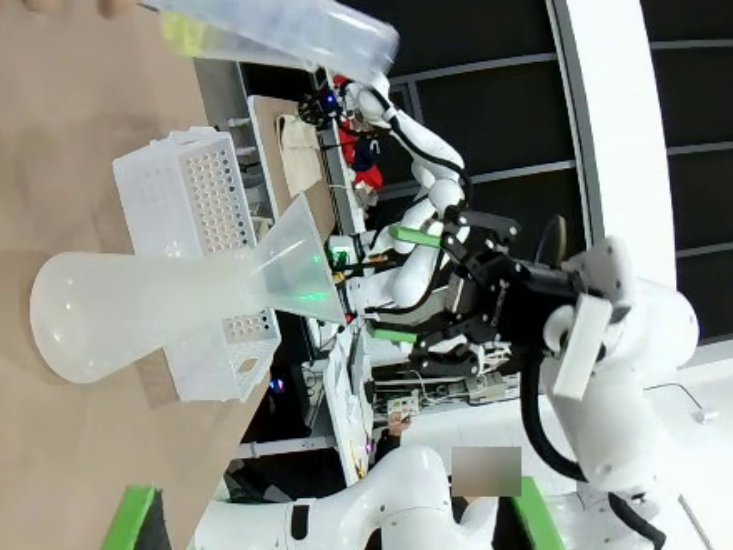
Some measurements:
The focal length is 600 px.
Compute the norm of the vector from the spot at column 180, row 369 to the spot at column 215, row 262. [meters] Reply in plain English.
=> Just about 0.248 m.
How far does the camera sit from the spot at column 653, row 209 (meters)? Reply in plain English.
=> Maybe 4.296 m.
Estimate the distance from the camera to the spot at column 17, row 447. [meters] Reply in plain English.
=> 0.346 m.
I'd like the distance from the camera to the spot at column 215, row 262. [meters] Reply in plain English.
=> 0.404 m.
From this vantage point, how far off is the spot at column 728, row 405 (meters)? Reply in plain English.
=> Looks like 3.957 m.
